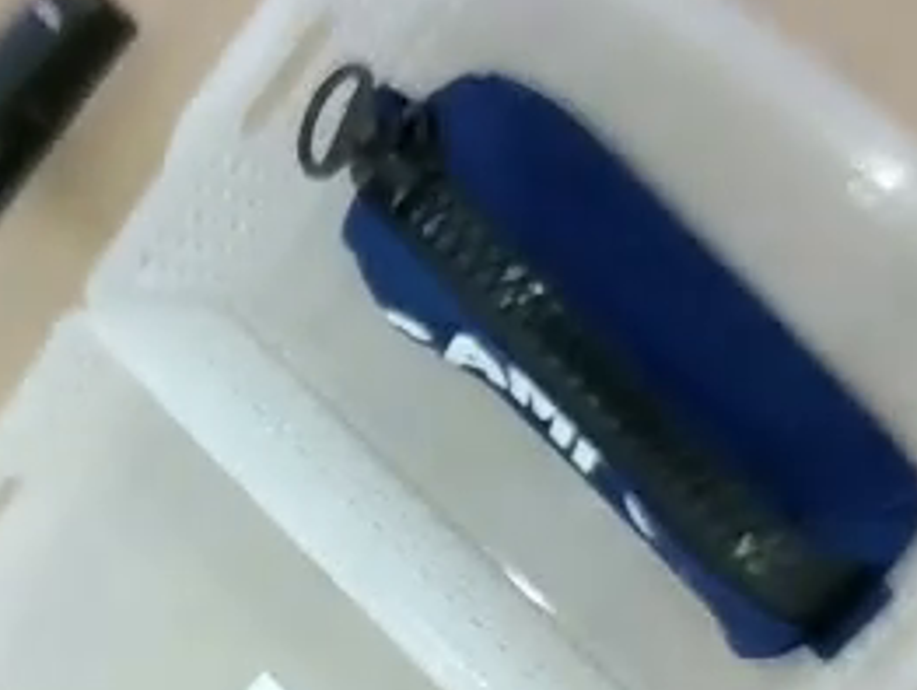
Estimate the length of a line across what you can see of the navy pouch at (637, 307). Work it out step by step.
True span ~ 8.1 cm
Edge pixels: (530, 419), (700, 243)
Apparent span = sqrt((700 - 530)**2 + (419 - 243)**2) = 245 px
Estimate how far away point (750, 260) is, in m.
0.406
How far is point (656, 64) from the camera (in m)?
0.413
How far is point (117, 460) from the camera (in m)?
0.531
